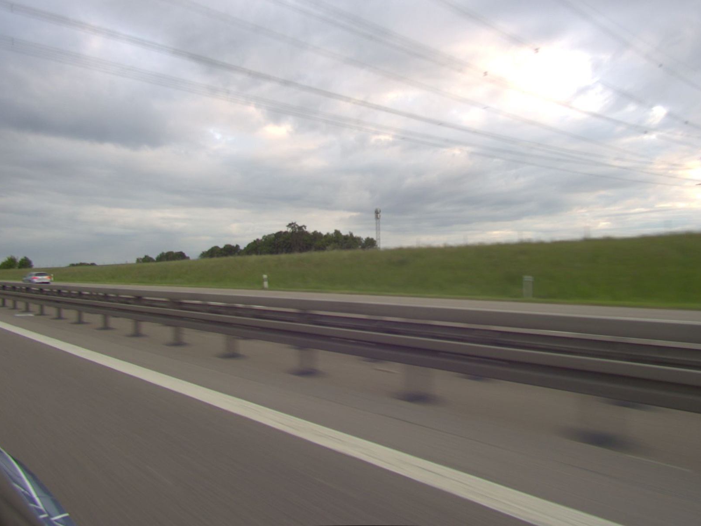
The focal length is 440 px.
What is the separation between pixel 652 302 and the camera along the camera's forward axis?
17.5 m

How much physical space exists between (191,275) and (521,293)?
39.0m

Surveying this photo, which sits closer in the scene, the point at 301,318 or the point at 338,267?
the point at 301,318

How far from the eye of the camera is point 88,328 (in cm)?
1272

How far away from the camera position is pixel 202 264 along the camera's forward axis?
5612 centimetres

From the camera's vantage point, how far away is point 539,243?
107ft

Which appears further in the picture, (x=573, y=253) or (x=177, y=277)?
(x=177, y=277)

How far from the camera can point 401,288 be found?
27614 mm

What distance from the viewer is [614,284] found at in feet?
67.7

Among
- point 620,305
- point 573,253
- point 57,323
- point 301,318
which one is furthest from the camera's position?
point 573,253

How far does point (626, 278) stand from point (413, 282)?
39.3ft

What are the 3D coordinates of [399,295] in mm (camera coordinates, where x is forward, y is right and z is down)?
(25144, 2836, 1811)

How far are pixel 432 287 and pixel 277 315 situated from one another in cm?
1811

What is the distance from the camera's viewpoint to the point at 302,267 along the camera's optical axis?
40.9m

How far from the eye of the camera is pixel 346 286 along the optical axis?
31187mm

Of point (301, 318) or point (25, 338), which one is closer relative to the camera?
point (301, 318)

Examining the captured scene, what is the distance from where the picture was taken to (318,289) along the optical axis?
30.9 meters

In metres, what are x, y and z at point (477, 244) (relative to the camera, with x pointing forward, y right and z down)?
(35.88, 10.56, -1.50)

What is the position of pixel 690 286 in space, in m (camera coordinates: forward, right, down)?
(18.49, 14.92, 1.00)

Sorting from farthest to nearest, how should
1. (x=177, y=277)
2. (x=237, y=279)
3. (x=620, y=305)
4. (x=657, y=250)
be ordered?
(x=177, y=277) → (x=237, y=279) → (x=657, y=250) → (x=620, y=305)

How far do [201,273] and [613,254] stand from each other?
129 ft

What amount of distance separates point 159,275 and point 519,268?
4279 centimetres

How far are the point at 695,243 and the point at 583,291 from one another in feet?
30.4
